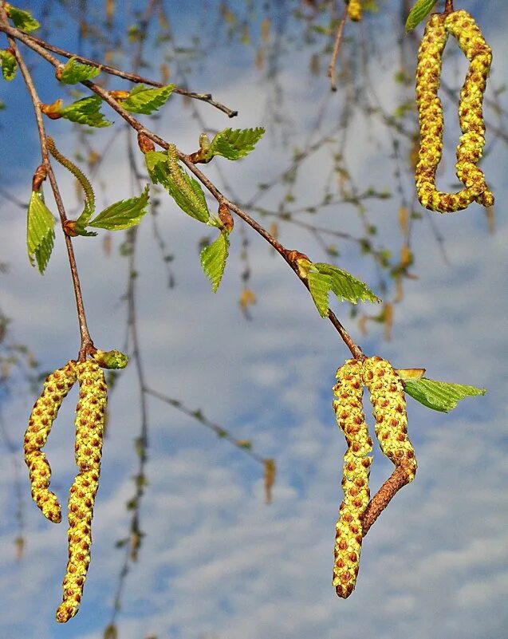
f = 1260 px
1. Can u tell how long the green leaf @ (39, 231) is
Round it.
2 cm
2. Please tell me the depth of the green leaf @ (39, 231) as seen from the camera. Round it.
30 cm
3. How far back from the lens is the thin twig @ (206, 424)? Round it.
54 cm
